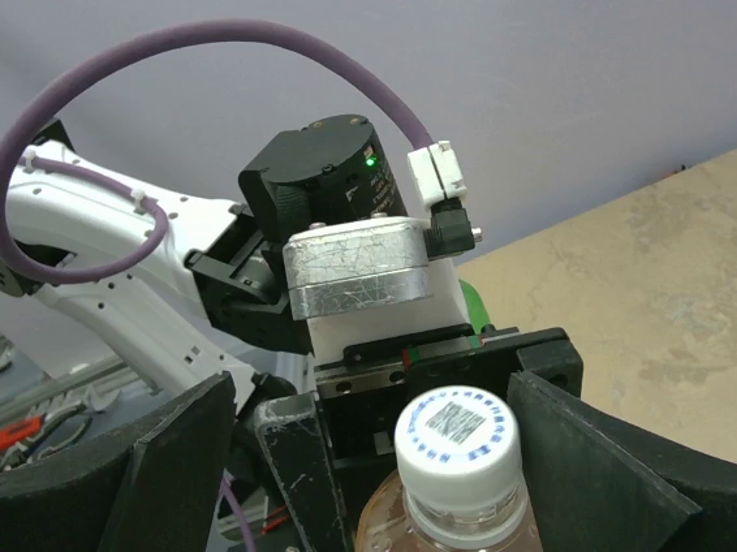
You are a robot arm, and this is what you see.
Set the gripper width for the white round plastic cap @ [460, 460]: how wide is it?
Approx. 2.7 cm.
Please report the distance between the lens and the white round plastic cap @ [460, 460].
Approx. 11.9 cm.
